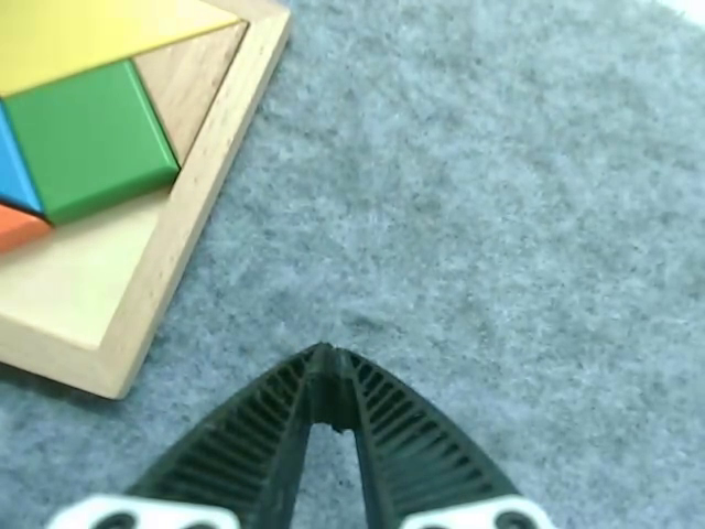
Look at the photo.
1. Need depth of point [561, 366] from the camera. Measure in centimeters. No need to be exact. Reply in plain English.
Along the camera's viewing axis, point [561, 366] is 15cm out.
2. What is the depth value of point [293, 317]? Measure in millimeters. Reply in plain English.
In camera coordinates, point [293, 317] has a depth of 141mm.
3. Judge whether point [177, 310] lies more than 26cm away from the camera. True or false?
false
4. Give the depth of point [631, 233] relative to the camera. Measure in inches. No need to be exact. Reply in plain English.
The depth of point [631, 233] is 6in.
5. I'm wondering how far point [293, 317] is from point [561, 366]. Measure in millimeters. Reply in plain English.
Measured in 3D, the distance from point [561, 366] to point [293, 317] is 81mm.
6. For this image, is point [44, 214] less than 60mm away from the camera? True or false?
false
